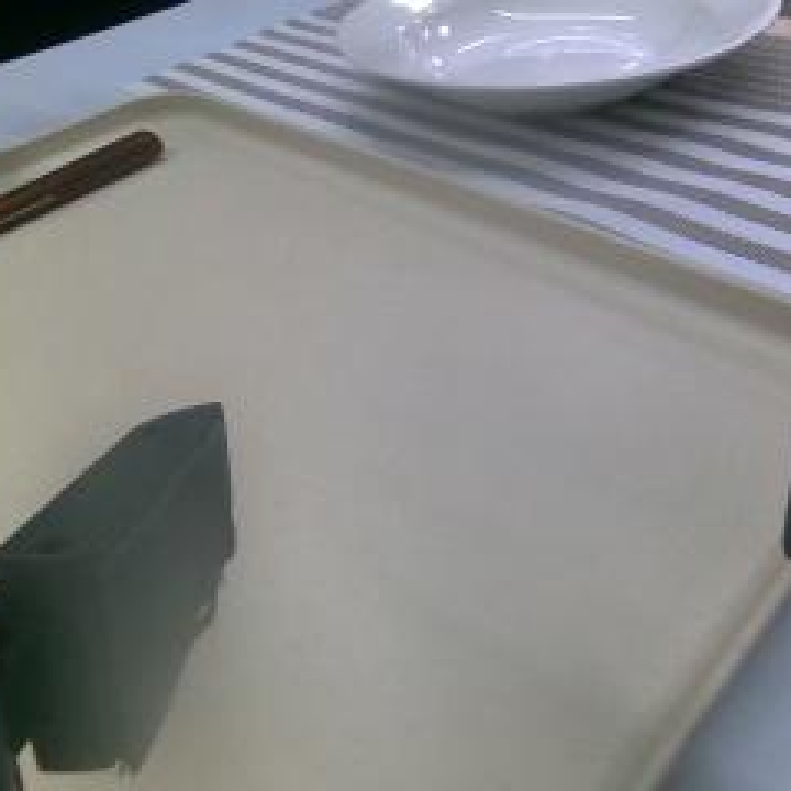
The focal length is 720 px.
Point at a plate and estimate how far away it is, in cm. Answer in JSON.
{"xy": [505, 57], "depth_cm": 38.1}
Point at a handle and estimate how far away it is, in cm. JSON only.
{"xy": [136, 149], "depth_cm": 33.1}
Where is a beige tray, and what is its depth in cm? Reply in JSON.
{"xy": [515, 393], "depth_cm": 19.9}
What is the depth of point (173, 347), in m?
0.23
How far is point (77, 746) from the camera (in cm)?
6.6
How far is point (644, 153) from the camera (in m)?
0.30
